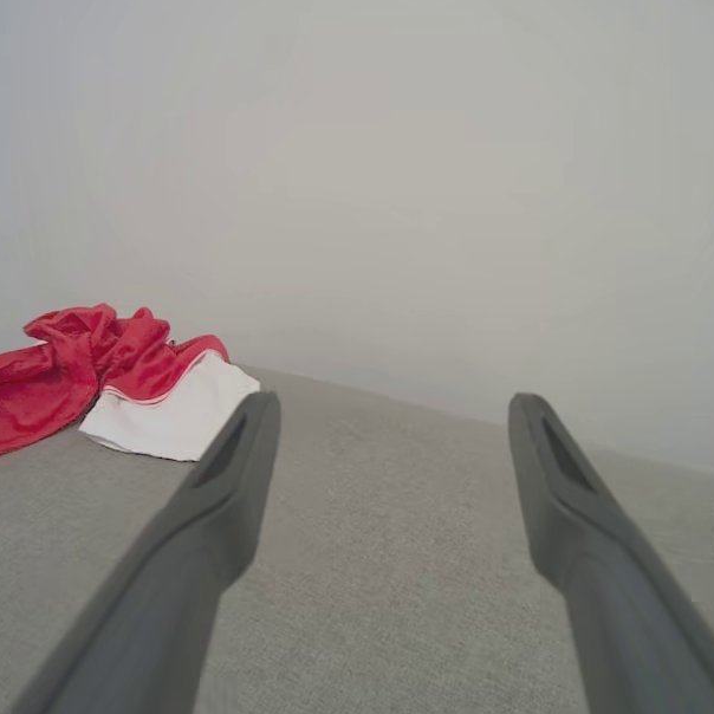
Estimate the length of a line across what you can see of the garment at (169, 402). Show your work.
Real size ≈ 9.8 cm
Edge pixels: (127, 452), (213, 351)
Size in pixels = √((213 - 127)² + (452 - 351)²) = 133 px
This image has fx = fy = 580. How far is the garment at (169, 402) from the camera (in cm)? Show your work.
Distance from the camera = focal length × real size / size in pixels = 580 × 9.8 / 133 = 42.7 cm
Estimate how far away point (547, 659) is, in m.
0.27
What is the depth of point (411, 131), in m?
0.61
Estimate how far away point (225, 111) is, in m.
0.70
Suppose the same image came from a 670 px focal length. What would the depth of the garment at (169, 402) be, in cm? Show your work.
Distance from the camera = focal length × real size / size in pixels = 670 × 9.8 / 133 = 49.4 cm
